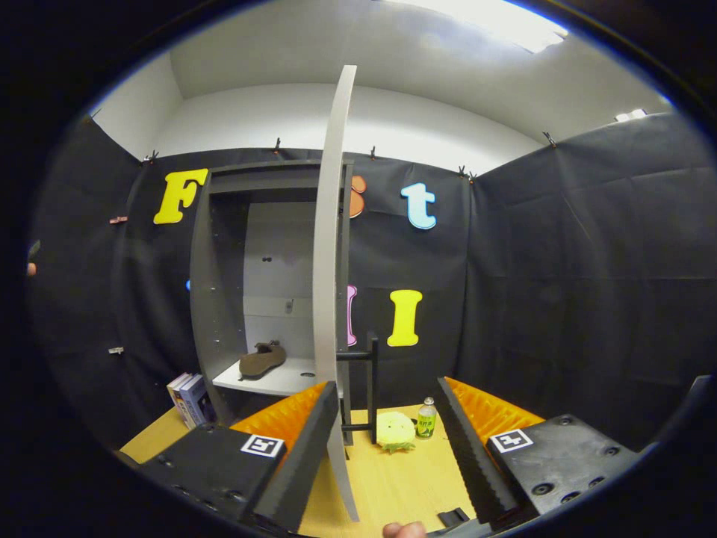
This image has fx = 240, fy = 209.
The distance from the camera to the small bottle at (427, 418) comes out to 20.4in.
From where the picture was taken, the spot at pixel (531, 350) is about 29.7in away.
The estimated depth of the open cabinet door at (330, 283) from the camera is 6.4in.
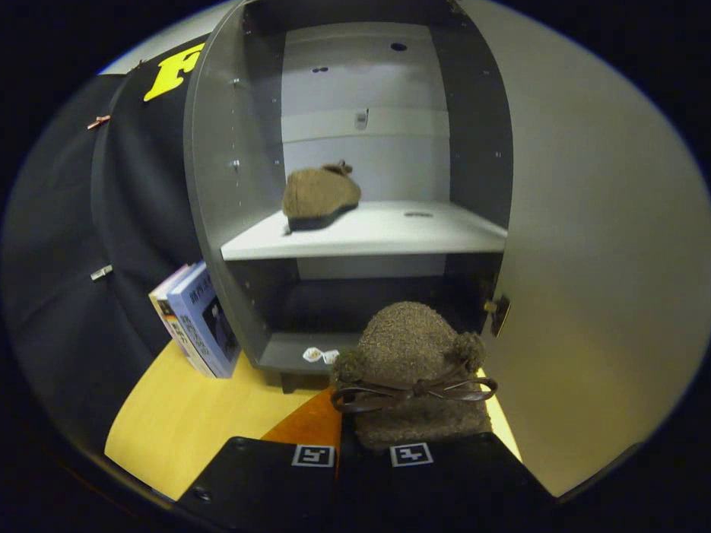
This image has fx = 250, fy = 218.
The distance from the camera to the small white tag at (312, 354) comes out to 13.3in.
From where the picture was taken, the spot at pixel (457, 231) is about 11.2in away.
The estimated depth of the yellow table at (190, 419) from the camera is 12.0in.
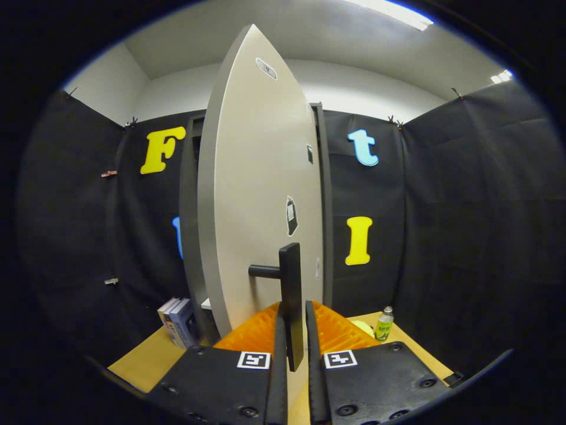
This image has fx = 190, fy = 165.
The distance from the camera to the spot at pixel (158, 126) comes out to 34.0in.
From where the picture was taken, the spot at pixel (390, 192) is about 42.7in away.
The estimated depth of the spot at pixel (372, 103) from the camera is 45.4in.
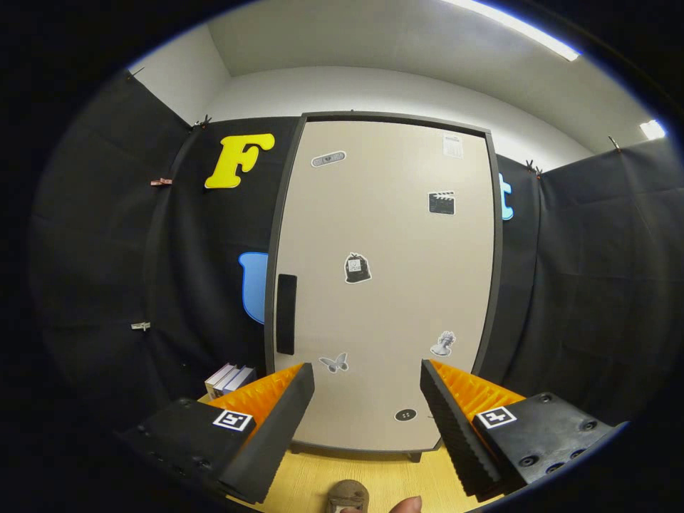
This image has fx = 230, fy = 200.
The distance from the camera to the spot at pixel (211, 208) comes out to 34.1in.
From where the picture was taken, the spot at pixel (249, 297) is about 33.4in away.
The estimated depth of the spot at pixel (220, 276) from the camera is 34.1in.
